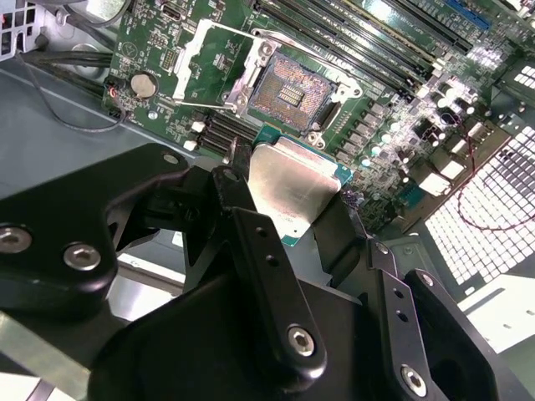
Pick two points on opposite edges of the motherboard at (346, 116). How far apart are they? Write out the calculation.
Actual span ≈ 31.0 cm
Edge pixels: (129, 116), (485, 116)
Span in pixels = 485 - 129 = 356 px
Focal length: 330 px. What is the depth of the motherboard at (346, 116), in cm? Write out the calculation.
Distance from the camera = focal length · actual span / span in pixels = 330 · 31.0 / 356 = 28.7 cm
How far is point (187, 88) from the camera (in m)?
0.280
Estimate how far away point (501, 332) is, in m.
0.504
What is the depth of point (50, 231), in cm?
6.4
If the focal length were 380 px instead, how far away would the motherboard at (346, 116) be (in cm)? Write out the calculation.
Distance from the camera = focal length · actual span / span in pixels = 380 · 31.0 / 356 = 33.1 cm
